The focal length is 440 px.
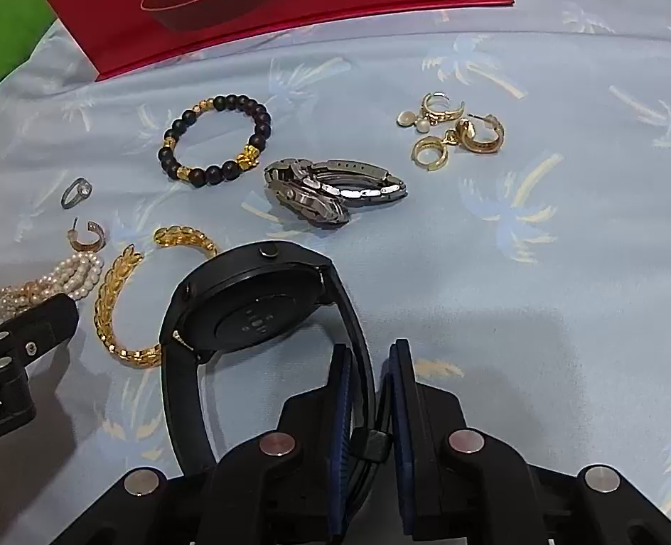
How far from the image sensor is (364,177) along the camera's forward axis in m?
0.160

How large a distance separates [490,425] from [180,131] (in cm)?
20.2

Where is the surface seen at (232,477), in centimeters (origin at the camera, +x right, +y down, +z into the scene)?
(-1.8, 3.5, 6.8)

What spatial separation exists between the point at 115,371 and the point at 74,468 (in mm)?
43

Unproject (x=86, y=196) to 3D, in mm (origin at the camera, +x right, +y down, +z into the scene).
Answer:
(-139, -40, 214)

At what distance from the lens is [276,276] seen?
0.375ft

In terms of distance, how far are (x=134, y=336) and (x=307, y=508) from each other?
4.62 inches

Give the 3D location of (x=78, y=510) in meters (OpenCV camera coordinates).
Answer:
(-0.095, 0.087, 0.124)

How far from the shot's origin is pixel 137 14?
0.828 feet

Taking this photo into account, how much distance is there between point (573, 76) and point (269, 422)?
202 mm

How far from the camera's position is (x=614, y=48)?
18.1 cm

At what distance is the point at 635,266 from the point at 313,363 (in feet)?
0.367

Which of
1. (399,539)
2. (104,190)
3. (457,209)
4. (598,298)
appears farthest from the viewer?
(104,190)

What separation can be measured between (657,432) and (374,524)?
0.085 metres

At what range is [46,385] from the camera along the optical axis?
0.155m

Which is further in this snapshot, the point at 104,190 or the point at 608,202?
the point at 104,190

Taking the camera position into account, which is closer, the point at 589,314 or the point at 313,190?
the point at 589,314

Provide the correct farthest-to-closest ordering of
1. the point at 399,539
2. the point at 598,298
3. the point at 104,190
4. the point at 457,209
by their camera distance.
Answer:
the point at 104,190 → the point at 457,209 → the point at 598,298 → the point at 399,539

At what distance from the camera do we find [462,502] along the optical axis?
2.53 inches

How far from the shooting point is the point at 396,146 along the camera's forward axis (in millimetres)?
176

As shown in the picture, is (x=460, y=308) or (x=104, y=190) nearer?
(x=460, y=308)

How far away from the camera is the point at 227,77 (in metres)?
0.235

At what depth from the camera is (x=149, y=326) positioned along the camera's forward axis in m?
0.157
